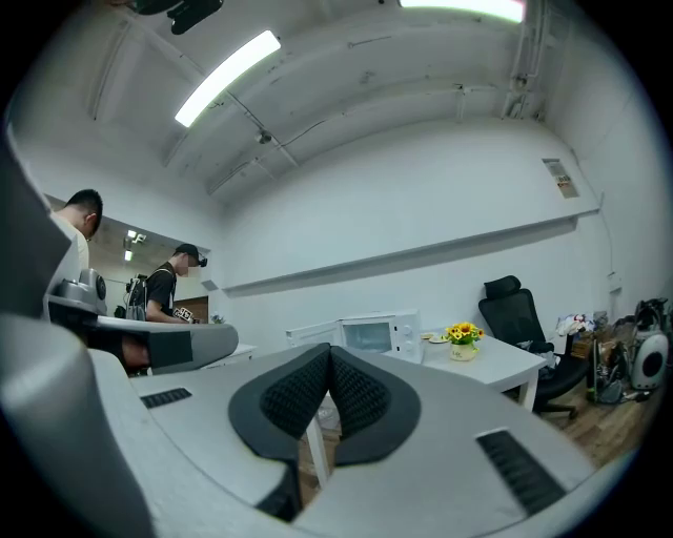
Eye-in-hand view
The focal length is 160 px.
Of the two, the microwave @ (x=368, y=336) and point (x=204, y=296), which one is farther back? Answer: point (x=204, y=296)
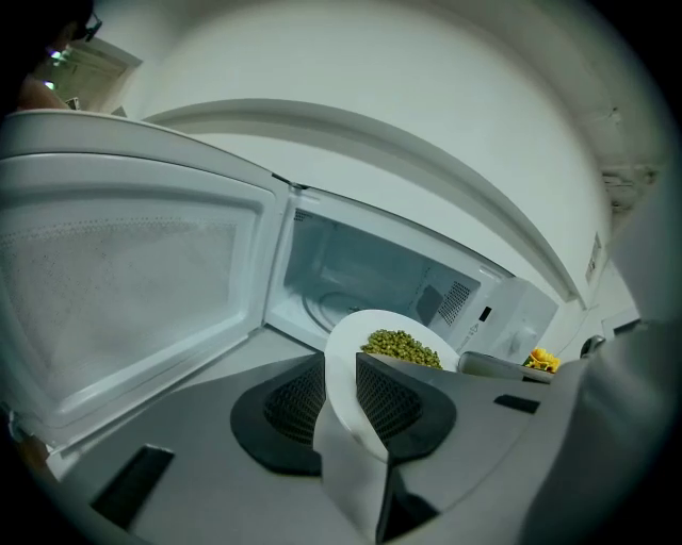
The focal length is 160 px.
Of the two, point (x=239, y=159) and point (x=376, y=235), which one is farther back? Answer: point (x=376, y=235)
